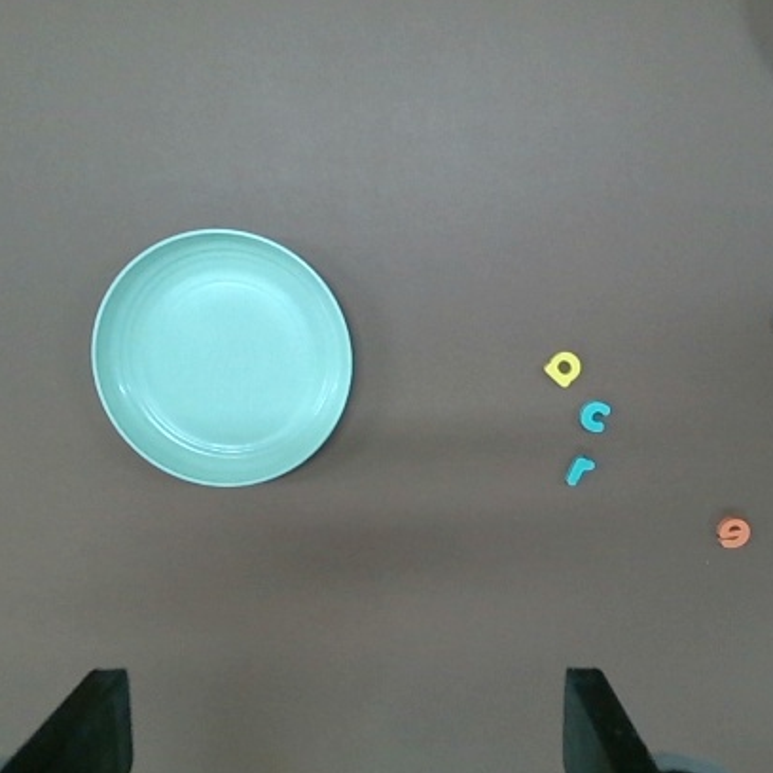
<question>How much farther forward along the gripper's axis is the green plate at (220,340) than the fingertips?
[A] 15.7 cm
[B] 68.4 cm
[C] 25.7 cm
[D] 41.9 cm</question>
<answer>[D]</answer>
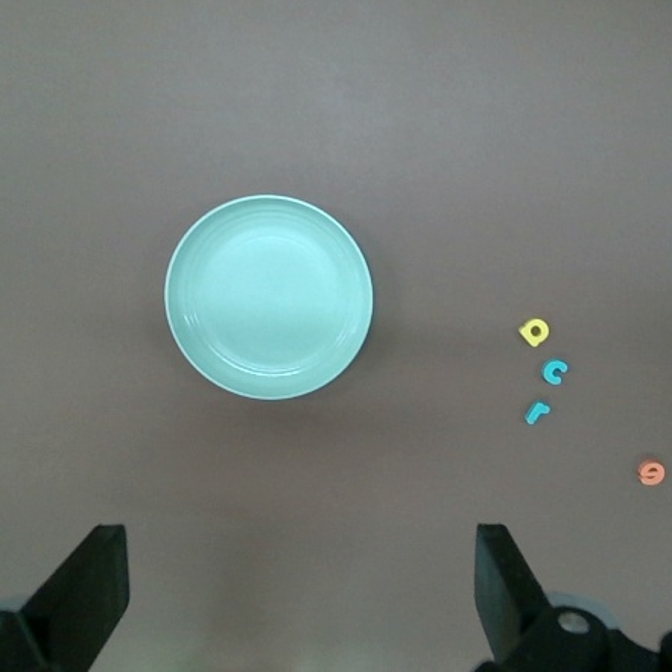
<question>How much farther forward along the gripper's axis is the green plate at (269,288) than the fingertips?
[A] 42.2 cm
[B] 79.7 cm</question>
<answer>[A]</answer>
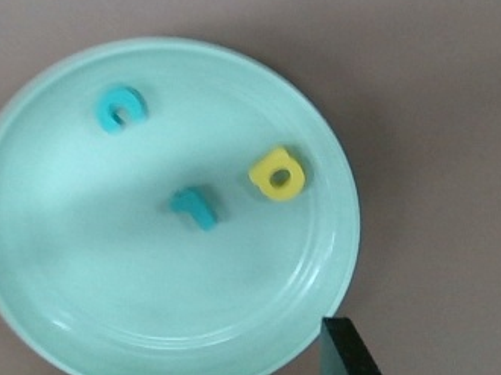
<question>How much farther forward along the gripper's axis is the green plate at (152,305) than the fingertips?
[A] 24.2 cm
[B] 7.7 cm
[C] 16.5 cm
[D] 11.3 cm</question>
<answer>[C]</answer>
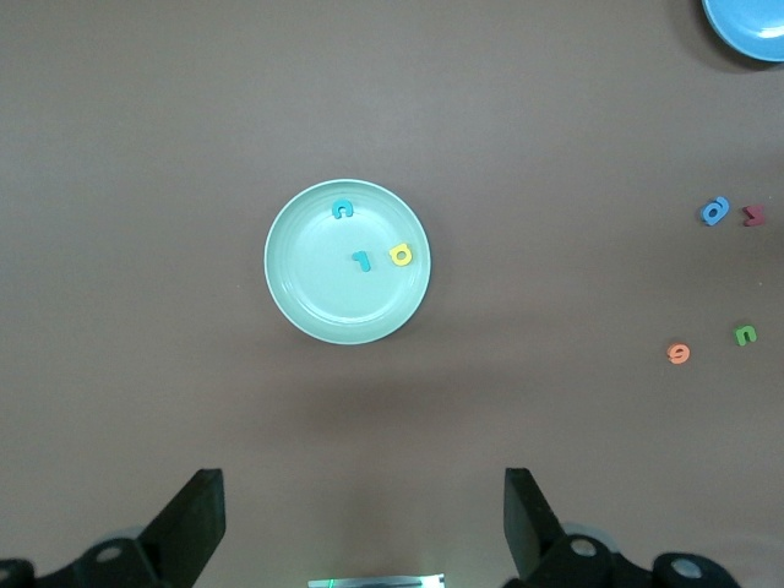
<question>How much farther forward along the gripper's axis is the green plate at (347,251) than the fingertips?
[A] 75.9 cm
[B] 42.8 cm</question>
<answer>[B]</answer>
